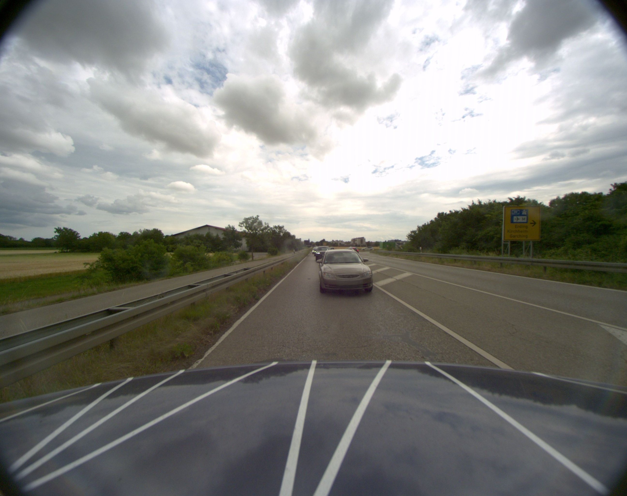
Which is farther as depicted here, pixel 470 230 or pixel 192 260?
pixel 470 230

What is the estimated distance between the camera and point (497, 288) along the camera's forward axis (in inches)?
310

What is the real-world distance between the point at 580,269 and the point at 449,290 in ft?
16.8

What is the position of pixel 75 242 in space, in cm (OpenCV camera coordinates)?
(-7396, -255, 6812)

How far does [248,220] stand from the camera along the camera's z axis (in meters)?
32.3

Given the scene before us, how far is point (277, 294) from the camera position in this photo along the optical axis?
26.0 ft

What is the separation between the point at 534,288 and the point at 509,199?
2576 cm

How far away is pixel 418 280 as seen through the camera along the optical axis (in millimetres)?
10197

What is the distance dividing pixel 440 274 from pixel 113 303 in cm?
1435

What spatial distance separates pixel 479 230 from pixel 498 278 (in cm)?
1835

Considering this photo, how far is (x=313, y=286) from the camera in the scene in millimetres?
9226

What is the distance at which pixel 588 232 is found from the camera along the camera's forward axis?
1599cm

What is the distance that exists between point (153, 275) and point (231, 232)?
60.2m

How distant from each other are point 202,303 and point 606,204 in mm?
27207

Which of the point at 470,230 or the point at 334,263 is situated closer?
the point at 334,263

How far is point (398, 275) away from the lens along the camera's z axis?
12.1 metres

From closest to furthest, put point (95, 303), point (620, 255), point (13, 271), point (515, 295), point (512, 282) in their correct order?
point (515, 295)
point (95, 303)
point (512, 282)
point (620, 255)
point (13, 271)

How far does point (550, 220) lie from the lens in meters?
21.5

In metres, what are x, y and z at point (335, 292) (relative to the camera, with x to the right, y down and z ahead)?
(0.74, 1.52, 7.94)

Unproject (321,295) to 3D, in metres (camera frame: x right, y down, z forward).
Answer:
(0.25, 1.54, 7.62)

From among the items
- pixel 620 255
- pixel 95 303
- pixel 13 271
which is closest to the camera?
pixel 95 303

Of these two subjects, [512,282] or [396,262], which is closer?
[512,282]

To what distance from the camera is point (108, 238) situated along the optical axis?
2731 inches
